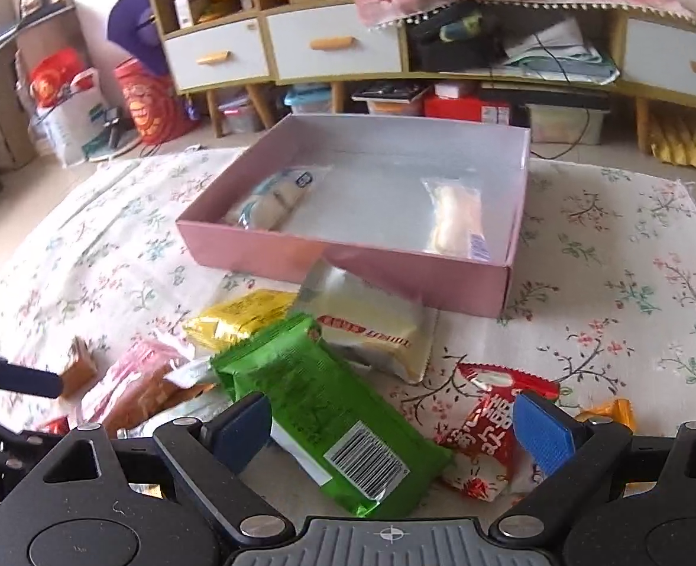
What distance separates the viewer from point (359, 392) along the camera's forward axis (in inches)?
7.25

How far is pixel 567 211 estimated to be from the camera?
13.11 inches

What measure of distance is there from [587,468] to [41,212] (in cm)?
185.7

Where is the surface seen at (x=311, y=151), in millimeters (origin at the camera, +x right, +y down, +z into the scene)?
(-40, -140, 459)

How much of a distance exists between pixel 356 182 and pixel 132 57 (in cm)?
146.4

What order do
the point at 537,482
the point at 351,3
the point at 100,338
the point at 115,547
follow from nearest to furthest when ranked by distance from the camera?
the point at 115,547 < the point at 537,482 < the point at 100,338 < the point at 351,3

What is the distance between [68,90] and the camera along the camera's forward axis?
1.418m

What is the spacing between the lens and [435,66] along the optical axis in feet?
3.224

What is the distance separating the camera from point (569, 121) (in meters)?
0.963

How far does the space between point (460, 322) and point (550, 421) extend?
6.96 inches

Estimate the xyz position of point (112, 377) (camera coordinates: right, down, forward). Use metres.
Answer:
(-0.149, 0.058, 0.245)

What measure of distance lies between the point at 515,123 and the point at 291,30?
0.644 metres

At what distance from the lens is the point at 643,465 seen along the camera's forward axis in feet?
0.231

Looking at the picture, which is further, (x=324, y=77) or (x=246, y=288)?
(x=324, y=77)

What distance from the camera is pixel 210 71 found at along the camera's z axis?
119.9 centimetres

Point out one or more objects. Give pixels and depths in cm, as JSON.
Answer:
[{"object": "red-and-white packet", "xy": [482, 433], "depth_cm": 18.5}, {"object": "green packet", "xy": [328, 415], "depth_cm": 17.8}]

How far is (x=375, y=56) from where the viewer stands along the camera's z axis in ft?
3.346

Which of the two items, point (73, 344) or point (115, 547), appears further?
point (73, 344)
